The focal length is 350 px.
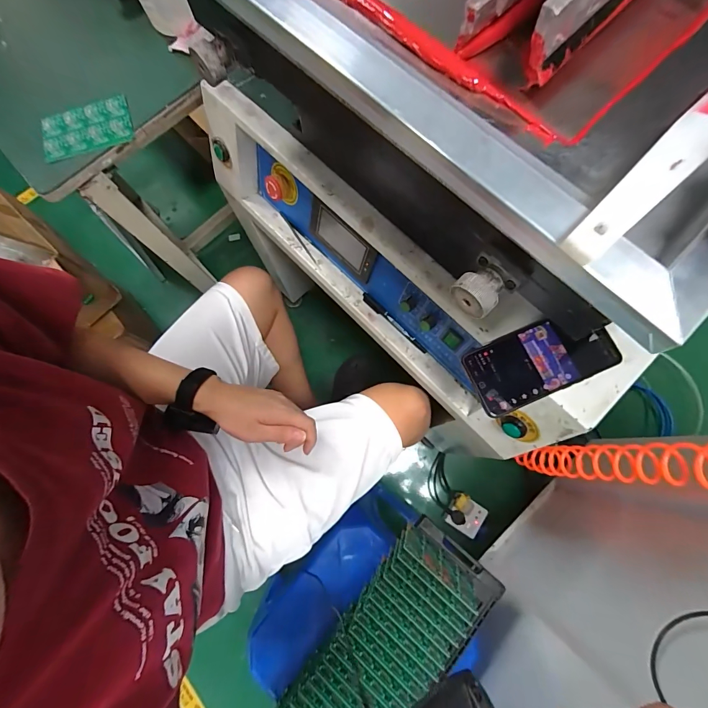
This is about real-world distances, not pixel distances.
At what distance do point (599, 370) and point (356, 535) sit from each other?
455 mm

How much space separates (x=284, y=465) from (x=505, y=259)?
413 mm

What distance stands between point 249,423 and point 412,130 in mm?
351

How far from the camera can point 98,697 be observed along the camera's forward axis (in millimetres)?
184

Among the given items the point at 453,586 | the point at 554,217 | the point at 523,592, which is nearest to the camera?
the point at 554,217

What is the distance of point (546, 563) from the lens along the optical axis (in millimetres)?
759

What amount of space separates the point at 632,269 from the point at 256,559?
1.791ft

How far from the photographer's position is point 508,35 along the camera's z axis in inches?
9.83

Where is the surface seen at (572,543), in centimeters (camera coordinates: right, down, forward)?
(47.1, 40.8, 76.3)

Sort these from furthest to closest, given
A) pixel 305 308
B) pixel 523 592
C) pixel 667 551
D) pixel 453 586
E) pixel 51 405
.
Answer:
pixel 305 308
pixel 523 592
pixel 667 551
pixel 453 586
pixel 51 405

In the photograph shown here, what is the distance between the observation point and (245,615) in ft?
3.294

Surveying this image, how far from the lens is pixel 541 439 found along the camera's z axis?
0.452 m

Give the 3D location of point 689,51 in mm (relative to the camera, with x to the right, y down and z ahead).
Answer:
(228, -206, 241)

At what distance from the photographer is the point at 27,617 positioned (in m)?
0.173

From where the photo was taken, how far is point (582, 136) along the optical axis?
0.230m

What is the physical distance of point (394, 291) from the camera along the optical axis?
0.539 metres

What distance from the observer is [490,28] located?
9.40 inches

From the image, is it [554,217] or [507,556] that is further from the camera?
[507,556]

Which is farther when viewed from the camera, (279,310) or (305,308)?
(305,308)

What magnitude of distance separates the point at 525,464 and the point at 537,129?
0.875m

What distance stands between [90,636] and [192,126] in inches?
50.55

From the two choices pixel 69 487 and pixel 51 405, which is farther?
pixel 51 405

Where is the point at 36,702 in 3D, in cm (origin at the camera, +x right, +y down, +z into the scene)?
(-14.5, 15.9, 16.2)
